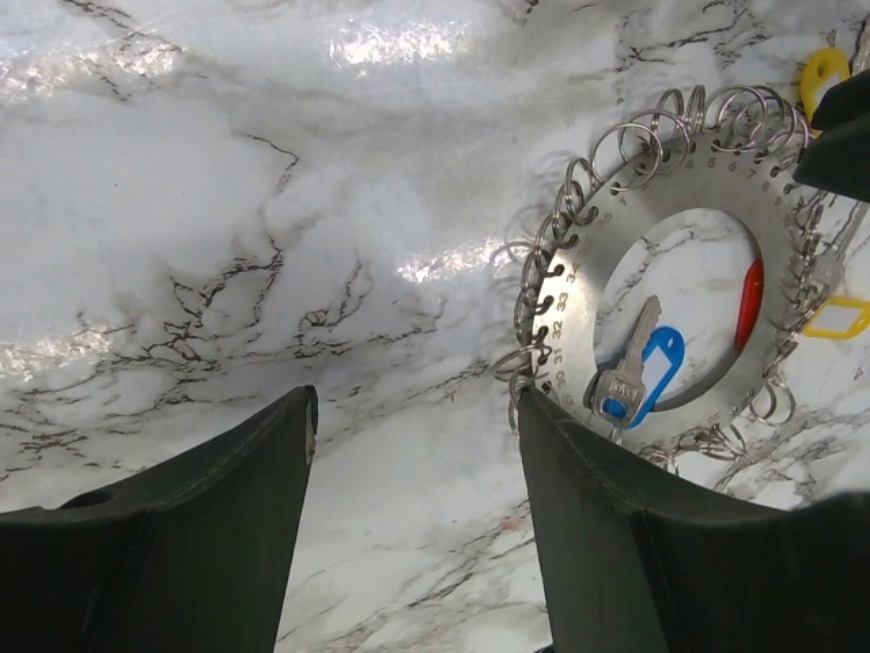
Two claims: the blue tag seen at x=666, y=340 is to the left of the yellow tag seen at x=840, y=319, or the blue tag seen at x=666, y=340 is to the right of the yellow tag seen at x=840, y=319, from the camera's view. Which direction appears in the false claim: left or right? right
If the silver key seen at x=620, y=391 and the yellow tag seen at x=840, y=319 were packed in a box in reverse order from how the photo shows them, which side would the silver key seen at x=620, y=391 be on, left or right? right
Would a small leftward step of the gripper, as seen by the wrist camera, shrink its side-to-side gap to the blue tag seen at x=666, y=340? no
